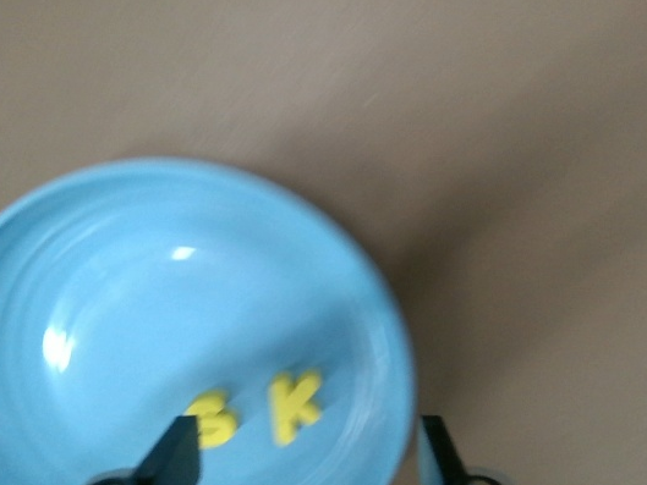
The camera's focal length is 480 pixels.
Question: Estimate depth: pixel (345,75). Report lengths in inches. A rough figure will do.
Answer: 8 inches.

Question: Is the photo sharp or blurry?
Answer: Somewhat blurry

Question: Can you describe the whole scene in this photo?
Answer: A round blue plate sits on a plain brownish surface, partly cut off by the edges of the photo. Two yellow letter shapes, an S and a K, lie on the plate. Dark gripper fingers reach in from the bottom edge, and one of them partly covers the S.

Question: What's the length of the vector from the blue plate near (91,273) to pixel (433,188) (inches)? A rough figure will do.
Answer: 6 inches.

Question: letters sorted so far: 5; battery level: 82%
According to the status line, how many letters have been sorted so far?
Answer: 5 letters

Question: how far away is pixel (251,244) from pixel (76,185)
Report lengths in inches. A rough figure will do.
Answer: 3 inches.

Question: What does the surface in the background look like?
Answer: It is a plain, smooth-looking surface in a brownish-beige colour.

